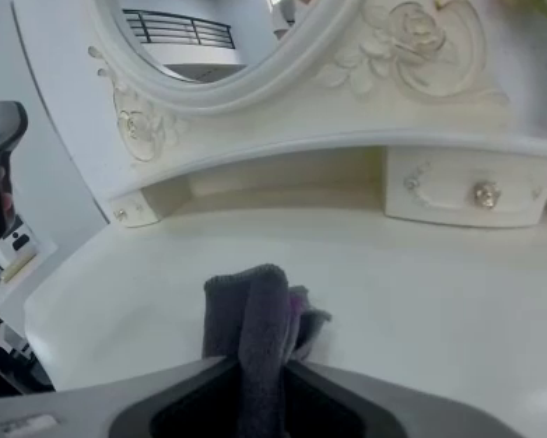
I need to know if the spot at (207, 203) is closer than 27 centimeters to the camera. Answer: nope
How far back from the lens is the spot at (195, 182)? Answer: From where the picture was taken, the spot at (195, 182) is about 43.9 centimeters away.
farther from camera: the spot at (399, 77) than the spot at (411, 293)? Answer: yep
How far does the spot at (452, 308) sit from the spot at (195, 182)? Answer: Measured point to point, the spot at (195, 182) and the spot at (452, 308) are 45.9 centimeters apart.
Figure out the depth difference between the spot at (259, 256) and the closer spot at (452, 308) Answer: Seen from the camera, the spot at (259, 256) lies further off than the spot at (452, 308) by about 10.3 centimeters.
